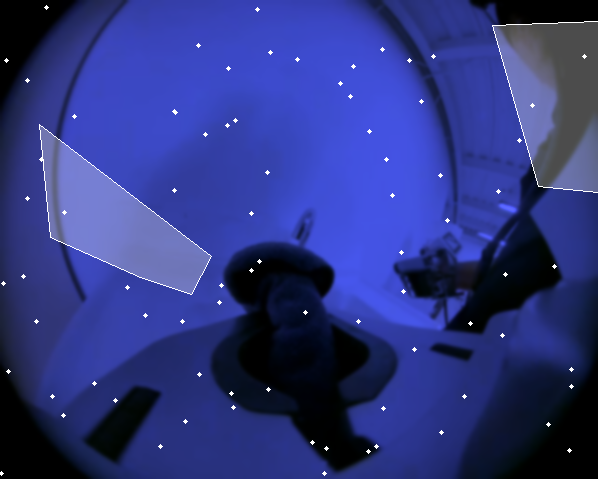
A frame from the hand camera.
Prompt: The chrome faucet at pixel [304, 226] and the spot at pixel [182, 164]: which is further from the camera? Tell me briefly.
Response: the chrome faucet at pixel [304, 226]

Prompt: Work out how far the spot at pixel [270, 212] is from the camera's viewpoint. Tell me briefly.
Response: Somewhere near 425mm.

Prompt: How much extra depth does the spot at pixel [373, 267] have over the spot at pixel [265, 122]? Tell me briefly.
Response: Just about 562mm.

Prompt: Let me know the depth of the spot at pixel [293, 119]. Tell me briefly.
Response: 349mm from the camera.

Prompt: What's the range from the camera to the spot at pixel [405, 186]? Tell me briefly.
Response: 772mm, roughly.

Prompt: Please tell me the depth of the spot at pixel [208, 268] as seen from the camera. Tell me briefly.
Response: It's 362mm away.

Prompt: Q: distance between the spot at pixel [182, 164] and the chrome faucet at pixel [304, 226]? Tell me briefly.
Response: Roughly 379mm in a straight line.

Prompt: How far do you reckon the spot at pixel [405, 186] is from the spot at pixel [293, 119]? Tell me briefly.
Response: Around 823mm.

